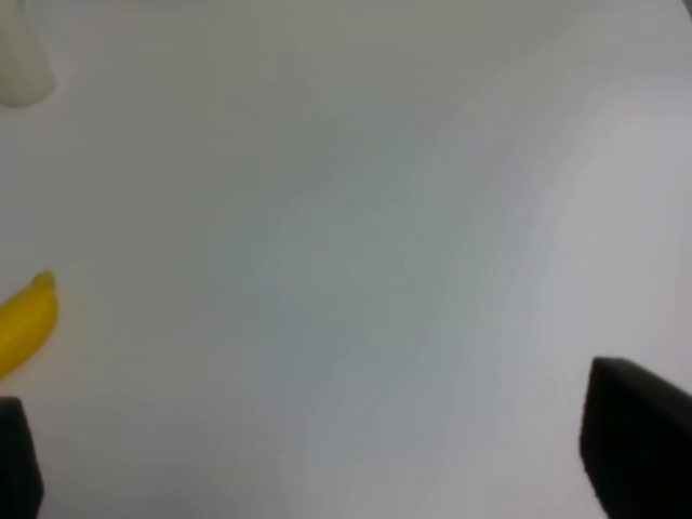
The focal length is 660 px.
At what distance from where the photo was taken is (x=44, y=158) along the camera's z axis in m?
0.49

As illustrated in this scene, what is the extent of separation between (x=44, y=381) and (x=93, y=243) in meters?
0.10

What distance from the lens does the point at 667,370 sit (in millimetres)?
400

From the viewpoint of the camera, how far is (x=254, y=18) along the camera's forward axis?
0.59 metres

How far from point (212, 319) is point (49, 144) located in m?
0.21

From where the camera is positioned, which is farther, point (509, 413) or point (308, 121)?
point (308, 121)

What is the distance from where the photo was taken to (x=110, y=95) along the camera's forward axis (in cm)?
53.3

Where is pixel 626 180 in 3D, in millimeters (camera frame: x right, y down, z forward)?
(200, -68, 488)

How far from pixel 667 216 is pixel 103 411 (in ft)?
1.28

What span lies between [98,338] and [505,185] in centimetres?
29.6

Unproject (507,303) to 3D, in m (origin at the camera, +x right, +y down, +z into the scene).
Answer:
(0.099, 0.019, 0.426)

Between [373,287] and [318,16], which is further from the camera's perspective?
[318,16]

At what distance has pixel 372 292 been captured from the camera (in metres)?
0.43

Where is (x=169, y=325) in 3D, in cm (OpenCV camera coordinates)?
(-11.4, 3.3, 41.4)

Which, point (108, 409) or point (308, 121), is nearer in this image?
point (108, 409)

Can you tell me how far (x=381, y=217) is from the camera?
18.32 inches

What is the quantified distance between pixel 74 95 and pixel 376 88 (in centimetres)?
24.1

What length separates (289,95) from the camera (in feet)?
1.76

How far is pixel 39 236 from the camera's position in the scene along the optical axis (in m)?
0.45

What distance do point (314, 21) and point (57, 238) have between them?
0.29 meters

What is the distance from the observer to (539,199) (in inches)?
18.76
